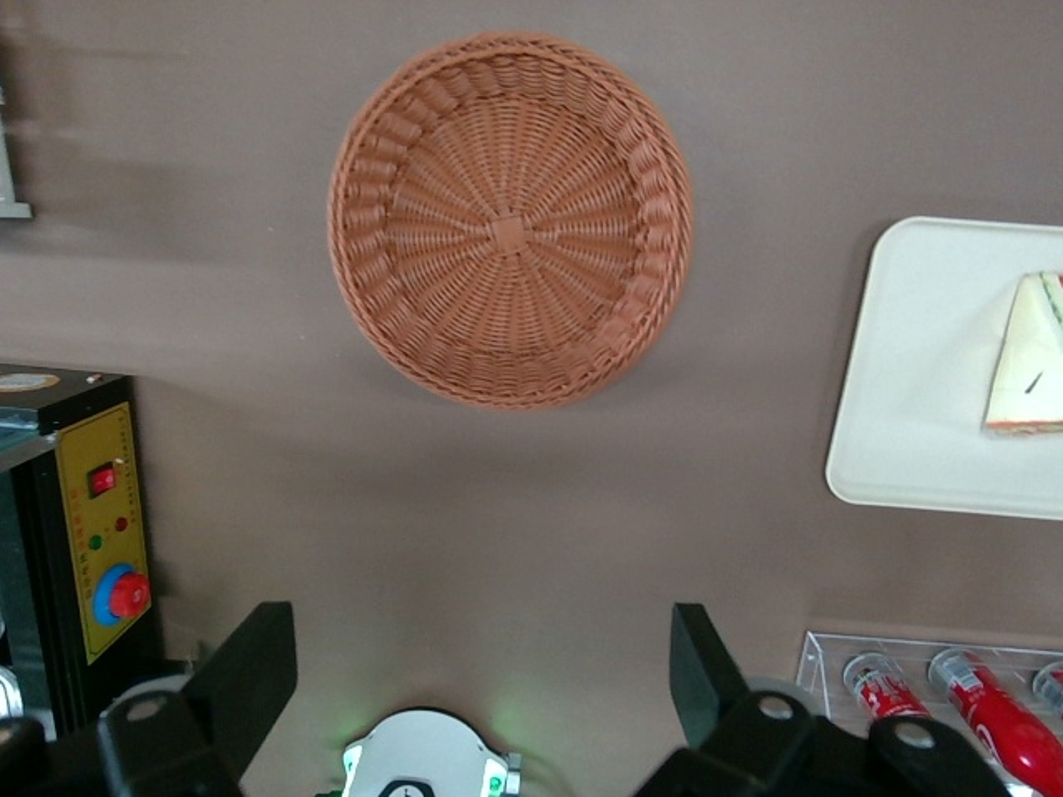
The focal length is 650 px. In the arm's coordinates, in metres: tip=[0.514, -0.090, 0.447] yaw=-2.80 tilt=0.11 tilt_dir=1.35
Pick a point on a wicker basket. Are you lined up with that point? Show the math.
Wicker basket: pixel (510, 198)
Going straight down, the gripper lands at: (548, 340)
Offset right in the picture ≈ -0.031 m
Offset up in the picture ≈ 0.122 m
Picture right, in the arm's axes = (cos(yaw), sin(yaw)) = (cos(-2.80), sin(-2.80)) = (-0.942, -0.335)
Picture up, in the arm's axes = (-sin(yaw), cos(yaw)) = (0.335, -0.942)
Move = offset right × picture right + offset up × picture up = -0.031 × (-0.942, -0.335) + 0.122 × (0.335, -0.942) = (0.070, -0.105) m
New position = tip + move = (0.514, -0.090) + (0.070, -0.105) = (0.584, -0.195) m
Length of the move = √(0.070² + (-0.105)²) = 0.126 m
Lined up (within 0.02 m)? 0.126 ≥ 0.02, so no
